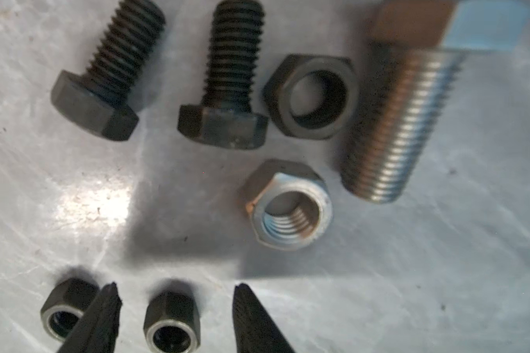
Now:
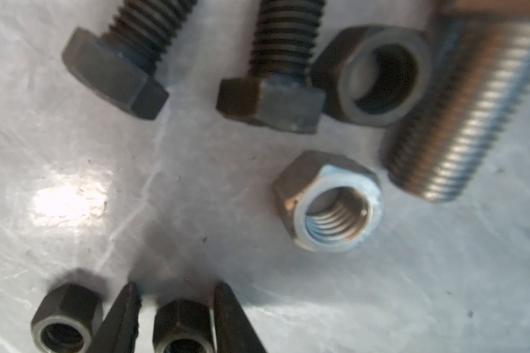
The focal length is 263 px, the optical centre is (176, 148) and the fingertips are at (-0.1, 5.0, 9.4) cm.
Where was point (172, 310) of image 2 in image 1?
[160, 301]
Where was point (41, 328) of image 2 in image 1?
[49, 315]
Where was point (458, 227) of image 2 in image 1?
[418, 225]
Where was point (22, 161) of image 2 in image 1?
[28, 175]
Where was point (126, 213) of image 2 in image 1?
[117, 217]
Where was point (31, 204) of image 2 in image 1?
[38, 211]
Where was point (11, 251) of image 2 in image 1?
[24, 250]
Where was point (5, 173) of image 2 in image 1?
[16, 185]
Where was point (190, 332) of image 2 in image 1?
[176, 321]
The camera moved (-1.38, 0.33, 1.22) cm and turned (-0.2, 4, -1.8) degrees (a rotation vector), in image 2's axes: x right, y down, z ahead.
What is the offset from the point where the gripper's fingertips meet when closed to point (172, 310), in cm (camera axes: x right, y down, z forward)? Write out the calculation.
Same point in image 1: (160, 301)
Lens distortion: small
Without the rotation = (160, 301) rotated by (0.2, -4, 1.8) degrees = (137, 300)
Shift in x = 137 − 172 = -35 px
Pixels from centre = 137 − 176 = -39 px
Depth = (focal length × move right − pixels from centre × move ahead) / shift = (263 × (-1.38) − (-39) × 1.22) / (-35) = (-362.94 − (-47.58)) / (-35) = -315.36 / (-35) = 9.0 cm
Right of the camera ≈ -0.1 cm
Down from the camera ≈ 5.2 cm
From the fingertips = (right, down, depth) − fingertips = (-0.1, 5.2, 9.0) − (-0.1, 5.0, 9.4) = (0.0, 0.2, -0.4) cm
Is that point where the fingertips would close? yes
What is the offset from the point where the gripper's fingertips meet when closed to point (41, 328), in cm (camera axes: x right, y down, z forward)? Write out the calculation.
Same point in image 1: (49, 315)
Lens distortion: small
Without the rotation = (49, 315) rotated by (0.2, -4, 1.8) degrees = (20, 316)
Shift in x = 20 − 41 = -21 px
Pixels from centre = 20 − 176 = -156 px
Depth = (focal length × move right − pixels from centre × move ahead) / shift = (263 × (-1.38) − (-156) × 1.22) / (-21) = (-362.94 − (-190.32)) / (-21) = -172.62 / (-21) = 8.2 cm
Right of the camera ≈ -4.2 cm
Down from the camera ≈ 5.3 cm
From the fingertips = (right, down, depth) − fingertips = (-4.2, 5.3, 8.2) − (-0.1, 5.0, 9.4) = (-4.1, 0.3, -1.2) cm
Is that point where the fingertips would close? maybe
